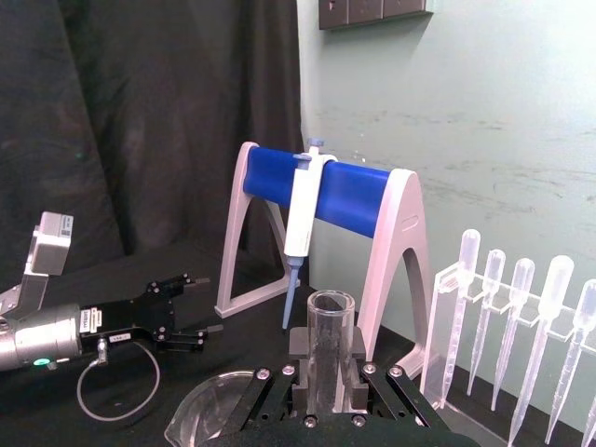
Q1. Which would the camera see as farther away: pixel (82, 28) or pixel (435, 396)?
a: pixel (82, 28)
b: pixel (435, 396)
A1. a: pixel (82, 28)

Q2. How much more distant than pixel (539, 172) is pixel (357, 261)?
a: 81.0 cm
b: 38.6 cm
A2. b: 38.6 cm

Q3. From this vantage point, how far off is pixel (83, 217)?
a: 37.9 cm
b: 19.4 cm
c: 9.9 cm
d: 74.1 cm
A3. d: 74.1 cm

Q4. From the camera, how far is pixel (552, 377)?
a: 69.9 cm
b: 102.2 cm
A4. a: 69.9 cm

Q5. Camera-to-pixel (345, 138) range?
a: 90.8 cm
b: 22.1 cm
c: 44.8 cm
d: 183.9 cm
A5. a: 90.8 cm

